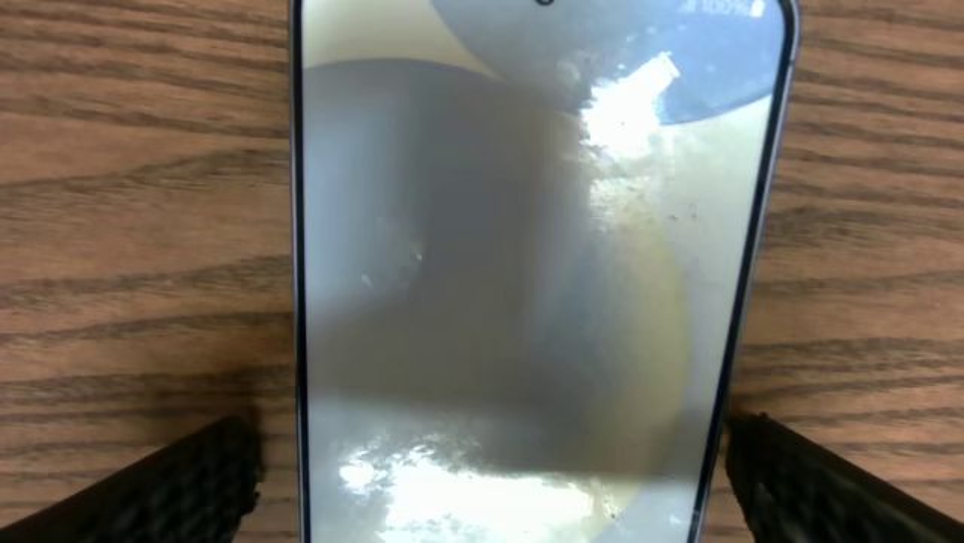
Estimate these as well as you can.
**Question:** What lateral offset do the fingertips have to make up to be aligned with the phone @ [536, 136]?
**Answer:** 0.010 m to the right

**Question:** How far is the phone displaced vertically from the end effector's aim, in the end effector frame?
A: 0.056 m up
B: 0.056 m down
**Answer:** A

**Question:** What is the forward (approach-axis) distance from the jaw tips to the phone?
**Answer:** 0.014 m

